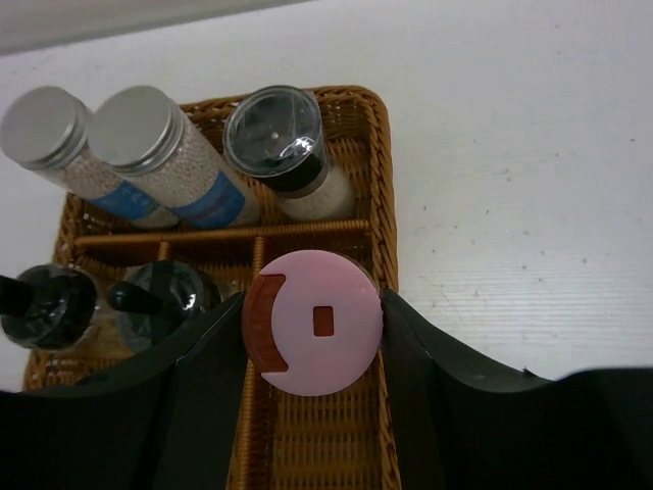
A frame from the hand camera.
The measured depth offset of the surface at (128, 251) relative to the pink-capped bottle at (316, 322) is 22 cm.
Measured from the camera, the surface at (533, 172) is 34 cm away.
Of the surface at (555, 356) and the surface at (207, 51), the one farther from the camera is the surface at (207, 51).
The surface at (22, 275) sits 27 cm from the camera.
